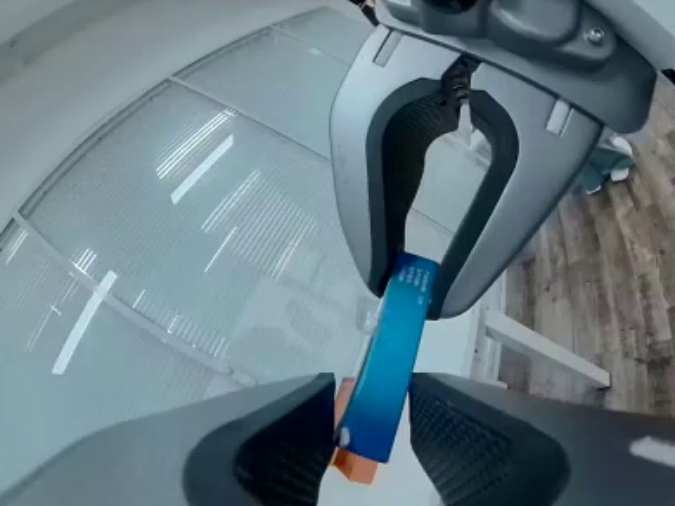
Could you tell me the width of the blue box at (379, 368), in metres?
0.019 m.
